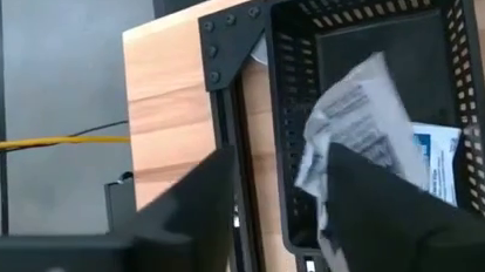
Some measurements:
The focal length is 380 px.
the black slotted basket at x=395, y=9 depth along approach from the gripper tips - 14.4 cm
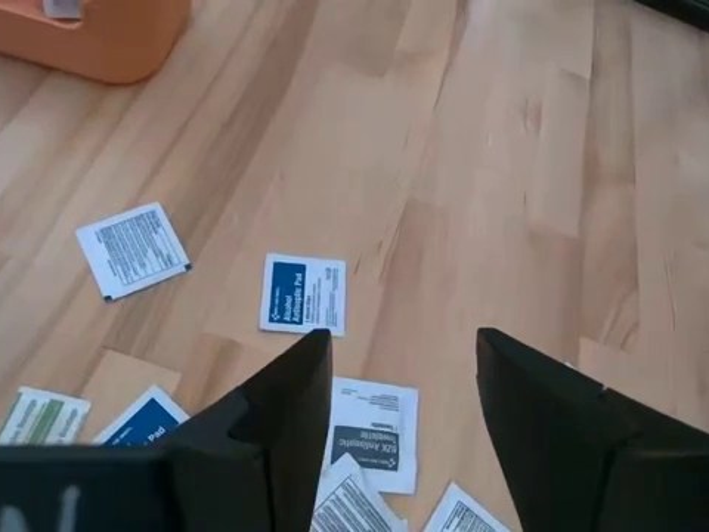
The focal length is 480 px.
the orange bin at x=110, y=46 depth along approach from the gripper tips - 21.9 cm
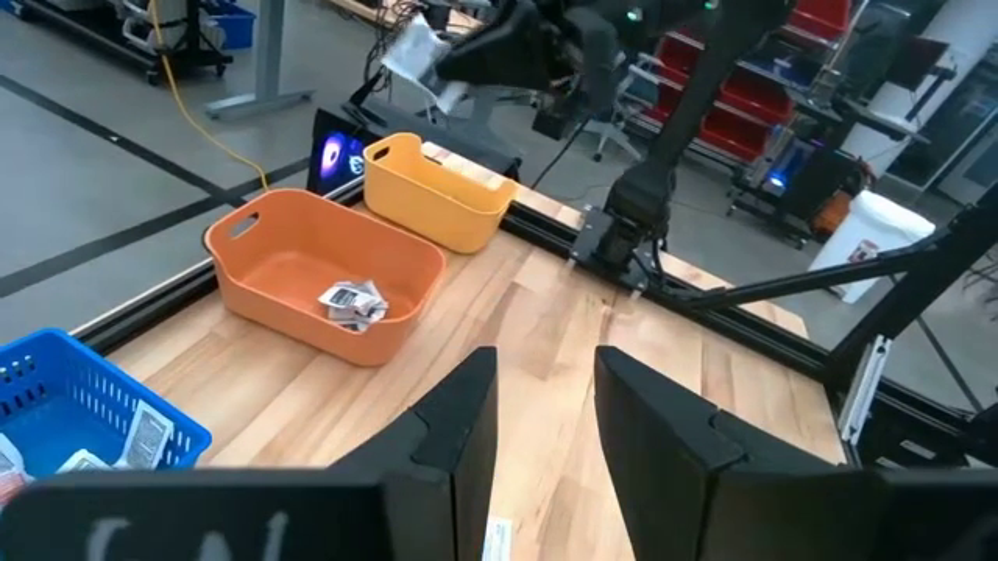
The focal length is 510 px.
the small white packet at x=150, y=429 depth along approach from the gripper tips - 18.7 cm
